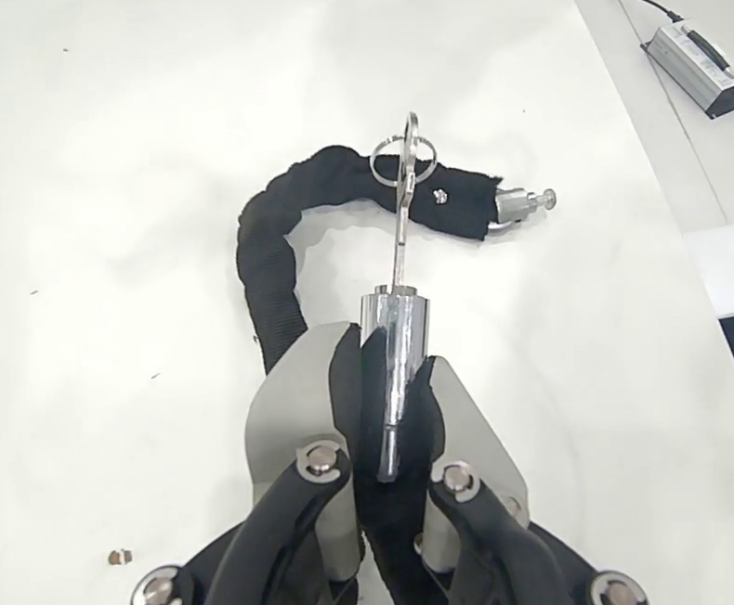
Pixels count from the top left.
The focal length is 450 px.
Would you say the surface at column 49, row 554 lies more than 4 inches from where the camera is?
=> yep
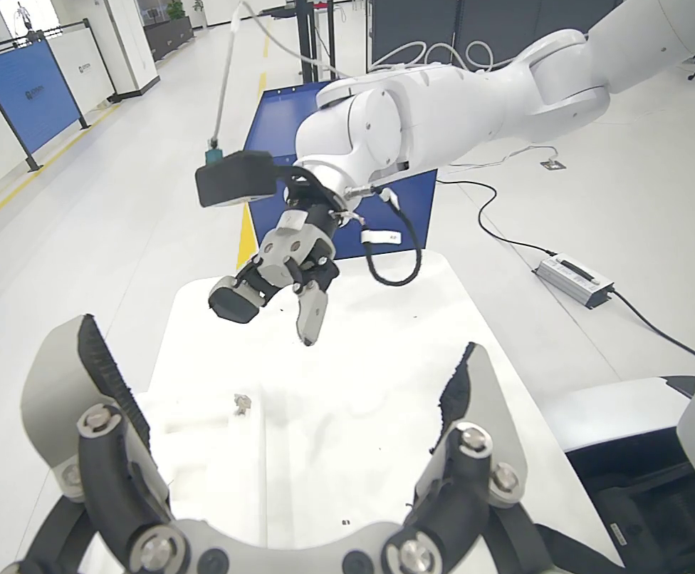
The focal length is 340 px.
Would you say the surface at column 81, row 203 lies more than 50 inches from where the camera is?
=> yep
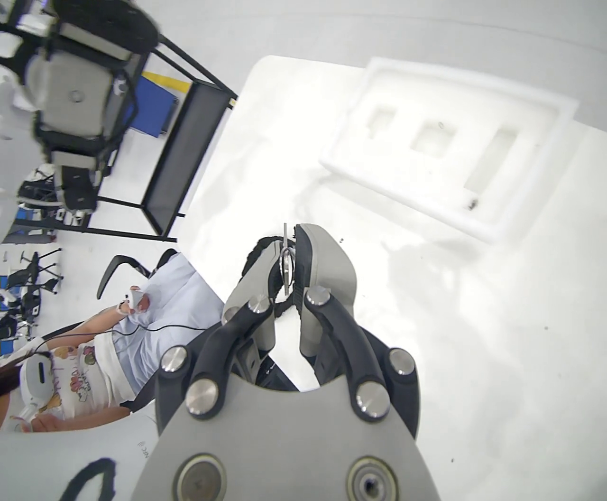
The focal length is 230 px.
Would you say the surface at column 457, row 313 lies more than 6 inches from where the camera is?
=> yep
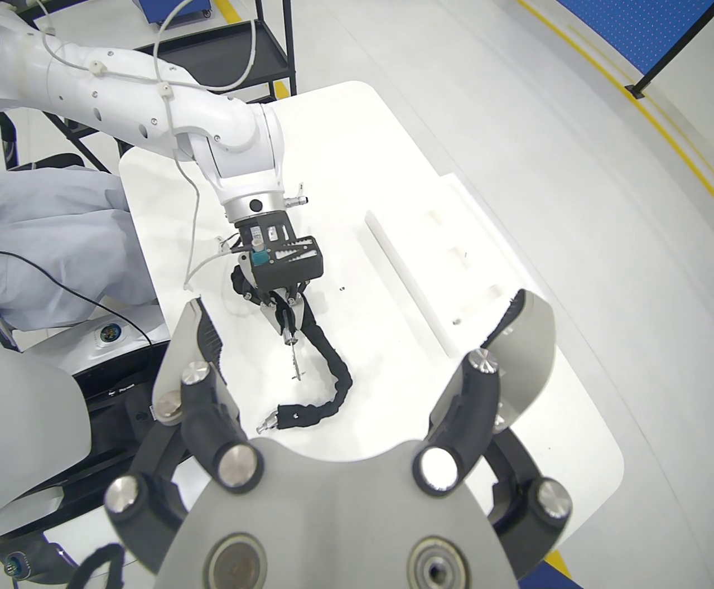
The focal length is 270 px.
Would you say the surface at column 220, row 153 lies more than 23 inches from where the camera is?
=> nope
